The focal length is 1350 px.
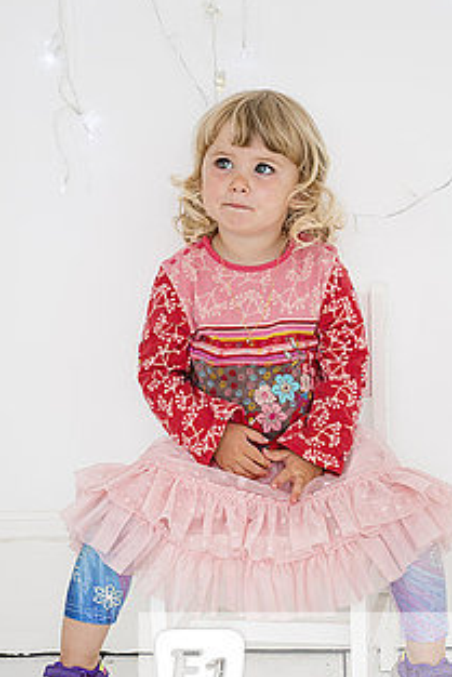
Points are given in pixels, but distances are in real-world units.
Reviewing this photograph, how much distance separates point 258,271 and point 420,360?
0.35 m

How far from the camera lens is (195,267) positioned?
2167 mm

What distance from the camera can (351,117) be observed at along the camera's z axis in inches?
88.0

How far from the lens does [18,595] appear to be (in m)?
2.38

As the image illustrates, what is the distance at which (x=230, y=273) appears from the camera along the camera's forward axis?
84.8 inches

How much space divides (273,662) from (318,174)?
2.68ft

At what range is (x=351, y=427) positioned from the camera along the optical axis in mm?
2098

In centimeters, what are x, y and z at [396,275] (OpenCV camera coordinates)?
(29, -11, 229)

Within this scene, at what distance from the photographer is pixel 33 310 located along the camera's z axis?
231 centimetres

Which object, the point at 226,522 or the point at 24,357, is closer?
the point at 226,522

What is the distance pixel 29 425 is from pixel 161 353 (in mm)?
328

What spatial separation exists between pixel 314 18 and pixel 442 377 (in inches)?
25.4

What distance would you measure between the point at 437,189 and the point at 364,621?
2.38ft

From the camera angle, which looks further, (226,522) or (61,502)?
(61,502)

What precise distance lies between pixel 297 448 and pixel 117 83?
0.68 m

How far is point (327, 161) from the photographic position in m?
2.15

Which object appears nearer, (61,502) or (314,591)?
(314,591)

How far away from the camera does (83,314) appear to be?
2.31 m

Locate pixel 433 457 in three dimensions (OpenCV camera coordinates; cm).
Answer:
(35, 20, 234)

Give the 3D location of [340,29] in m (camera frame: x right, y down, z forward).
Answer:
(0.19, -0.51, 2.21)

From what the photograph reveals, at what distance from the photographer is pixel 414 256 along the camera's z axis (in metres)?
2.28
